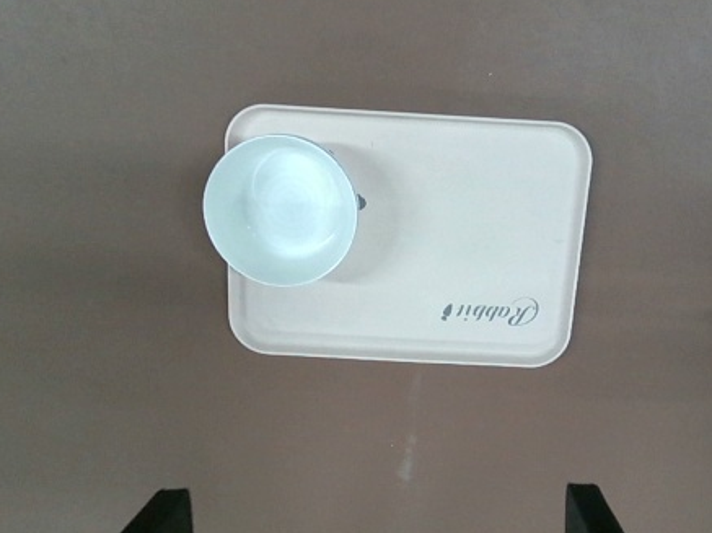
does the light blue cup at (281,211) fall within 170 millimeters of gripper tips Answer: nope
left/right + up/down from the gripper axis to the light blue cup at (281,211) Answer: left 108 millimeters, up 71 millimeters
